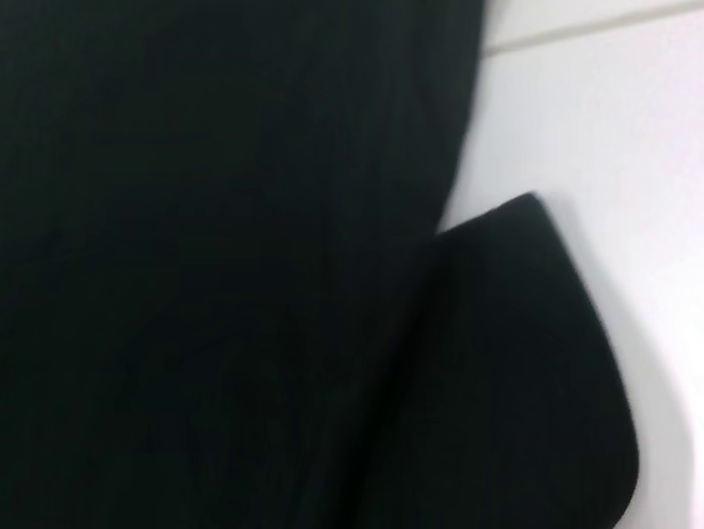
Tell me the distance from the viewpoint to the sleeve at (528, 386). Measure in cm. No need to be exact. It's roughly 24 cm from the lens.
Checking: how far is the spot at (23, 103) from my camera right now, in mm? I'd estimate 443 mm.
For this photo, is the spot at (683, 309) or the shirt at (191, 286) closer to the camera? Looks like the spot at (683, 309).
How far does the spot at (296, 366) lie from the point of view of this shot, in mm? Looks like 269 mm.
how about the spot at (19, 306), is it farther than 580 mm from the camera no
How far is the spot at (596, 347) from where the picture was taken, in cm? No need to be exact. Around 23 cm.
